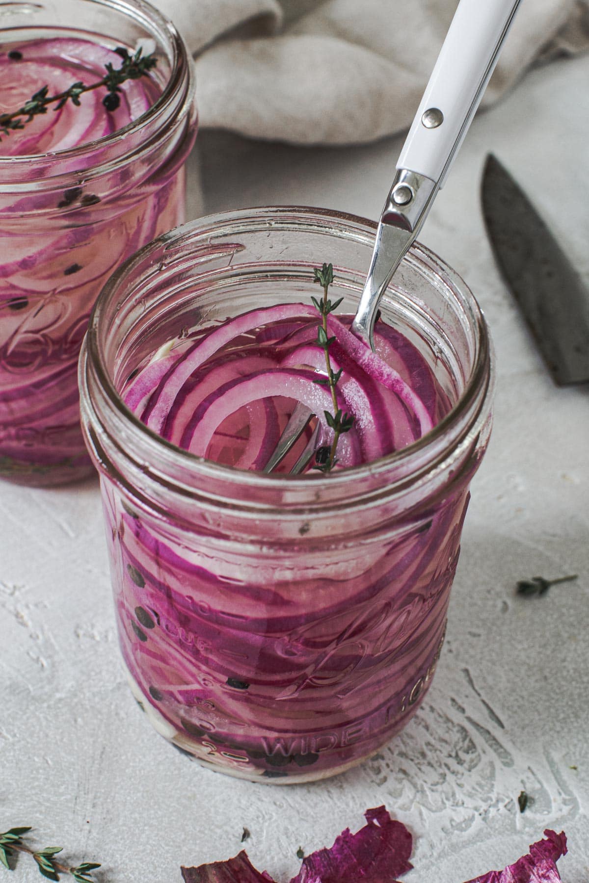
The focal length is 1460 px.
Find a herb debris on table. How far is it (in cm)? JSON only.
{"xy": [540, 584], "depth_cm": 40.0}
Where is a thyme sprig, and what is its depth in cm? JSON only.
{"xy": [332, 378], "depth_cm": 31.8}
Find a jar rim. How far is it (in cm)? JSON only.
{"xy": [281, 481], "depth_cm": 28.4}
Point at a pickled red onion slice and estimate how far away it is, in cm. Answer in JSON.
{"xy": [282, 373], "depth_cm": 33.2}
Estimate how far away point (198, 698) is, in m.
0.341
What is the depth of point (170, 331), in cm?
35.7
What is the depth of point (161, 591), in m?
0.323
